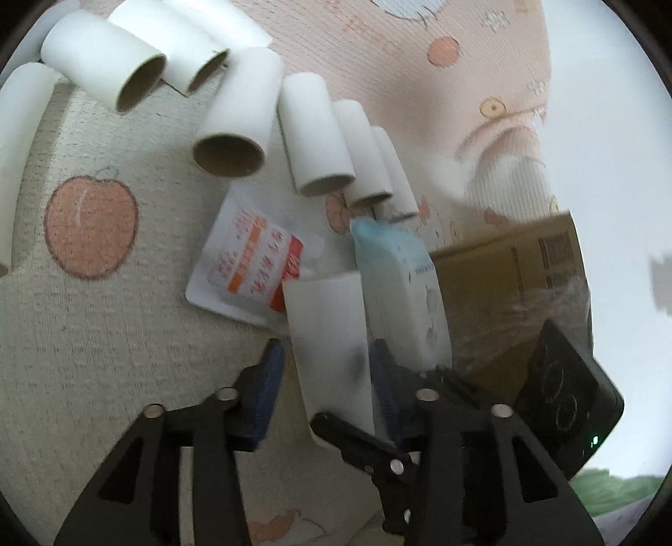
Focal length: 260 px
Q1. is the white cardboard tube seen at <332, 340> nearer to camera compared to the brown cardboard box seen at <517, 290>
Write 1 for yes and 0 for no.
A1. 1

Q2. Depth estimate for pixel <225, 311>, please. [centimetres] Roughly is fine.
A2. 12

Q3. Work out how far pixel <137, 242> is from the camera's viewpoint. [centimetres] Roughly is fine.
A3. 10

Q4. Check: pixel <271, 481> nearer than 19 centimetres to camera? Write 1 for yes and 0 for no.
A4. 1

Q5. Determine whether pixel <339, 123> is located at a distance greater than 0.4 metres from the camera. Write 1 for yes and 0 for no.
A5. 0

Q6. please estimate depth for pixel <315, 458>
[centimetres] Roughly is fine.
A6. 15

